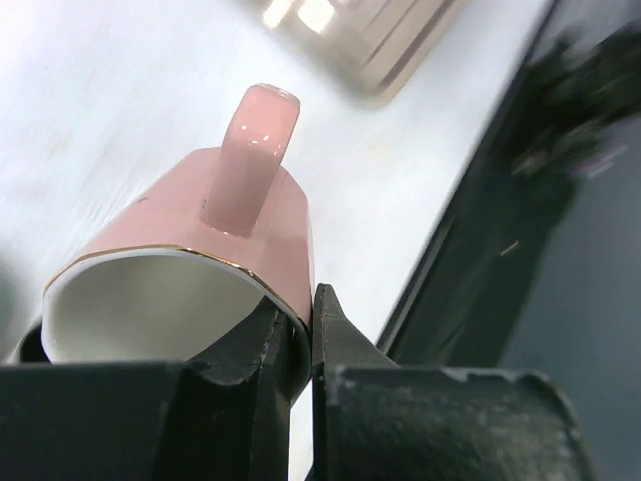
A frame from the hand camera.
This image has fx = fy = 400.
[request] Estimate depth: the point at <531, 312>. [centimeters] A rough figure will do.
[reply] 48cm.
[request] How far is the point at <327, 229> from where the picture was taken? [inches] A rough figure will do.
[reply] 16in.
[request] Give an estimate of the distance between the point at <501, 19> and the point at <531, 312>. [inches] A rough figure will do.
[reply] 14in.
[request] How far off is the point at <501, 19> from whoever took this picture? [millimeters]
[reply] 461mm.
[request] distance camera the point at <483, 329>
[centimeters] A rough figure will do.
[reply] 46cm.
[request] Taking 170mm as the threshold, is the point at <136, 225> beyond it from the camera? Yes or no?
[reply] No.
